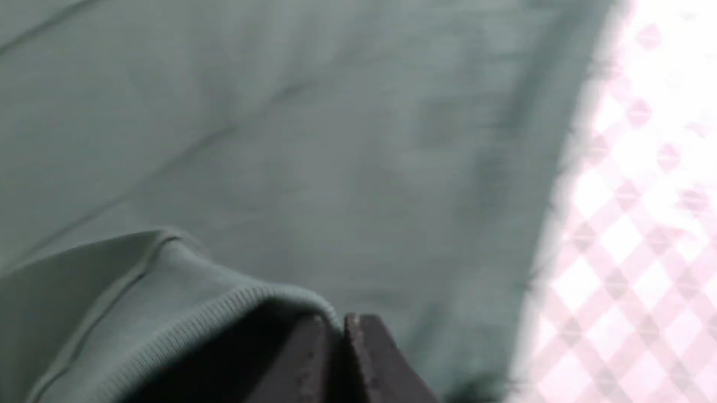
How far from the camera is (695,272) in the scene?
512 millimetres

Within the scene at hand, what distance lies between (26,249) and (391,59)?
23.6cm

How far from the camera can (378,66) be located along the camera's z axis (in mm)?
404

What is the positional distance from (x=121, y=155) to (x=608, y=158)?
1.132ft

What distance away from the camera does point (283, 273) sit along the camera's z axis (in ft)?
1.187

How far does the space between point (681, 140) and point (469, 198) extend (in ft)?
0.666

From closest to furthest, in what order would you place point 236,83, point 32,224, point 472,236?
point 32,224, point 236,83, point 472,236

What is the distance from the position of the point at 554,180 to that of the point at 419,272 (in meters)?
0.127

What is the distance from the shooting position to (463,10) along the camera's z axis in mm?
468

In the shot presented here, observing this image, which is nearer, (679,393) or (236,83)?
(236,83)

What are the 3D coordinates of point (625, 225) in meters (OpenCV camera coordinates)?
(0.188, 0.017, 0.494)

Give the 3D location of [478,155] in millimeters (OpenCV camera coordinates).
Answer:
(79, -30, 452)

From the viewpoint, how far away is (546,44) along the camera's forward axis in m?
0.495

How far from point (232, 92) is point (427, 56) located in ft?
0.498

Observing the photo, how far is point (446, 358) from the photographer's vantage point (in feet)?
1.354

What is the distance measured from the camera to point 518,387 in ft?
1.410

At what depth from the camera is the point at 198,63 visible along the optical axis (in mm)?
347

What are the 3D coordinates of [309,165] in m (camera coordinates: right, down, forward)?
(-0.027, -0.019, 0.366)

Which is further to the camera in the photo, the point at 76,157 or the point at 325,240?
the point at 325,240

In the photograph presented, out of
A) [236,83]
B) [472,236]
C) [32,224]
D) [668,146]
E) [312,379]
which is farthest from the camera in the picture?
[668,146]

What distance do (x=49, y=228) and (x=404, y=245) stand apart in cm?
20.4

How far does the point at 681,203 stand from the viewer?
1.713ft

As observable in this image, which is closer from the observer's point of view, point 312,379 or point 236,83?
point 312,379
